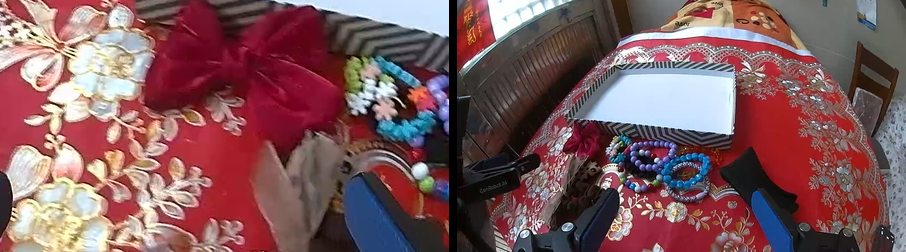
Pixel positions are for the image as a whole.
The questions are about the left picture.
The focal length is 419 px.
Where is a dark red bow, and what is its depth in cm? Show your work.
Pixel: (242, 68)
Endpoints: (167, 36), (343, 96)
Span in the image = sqrt((343 - 167)^2 + (96 - 36)^2) = 186 px
Actual span ≈ 10.6 cm
Distance from the camera = focal length * actual span / span in the image = 419 * 10.6 / 186 = 23.9 cm
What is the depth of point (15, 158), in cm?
21.4
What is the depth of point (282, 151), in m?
0.205
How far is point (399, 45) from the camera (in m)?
0.228
